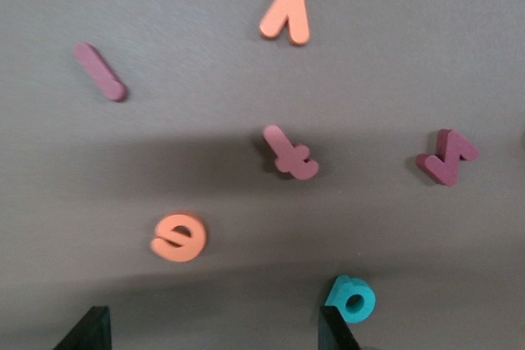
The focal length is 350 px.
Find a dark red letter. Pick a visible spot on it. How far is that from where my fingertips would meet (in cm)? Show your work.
Where the fingertips would meet: at (215, 313), depth: about 16.4 cm
Dark red letter: at (447, 156), depth: about 17.9 cm
Forward = object depth - fingertip depth = 17.9 - 16.4 = 1.5 cm
Right of the fingertips: about 11.8 cm
Down from the fingertips: about -7.4 cm
Straight-line distance = sqrt(forward^2 + right^2 + down^2) = sqrt(1.5^2 + 11.8^2 + (-7.4)^2) = 14.0 cm
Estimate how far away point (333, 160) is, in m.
0.182
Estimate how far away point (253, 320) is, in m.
0.198
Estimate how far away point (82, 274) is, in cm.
18.3
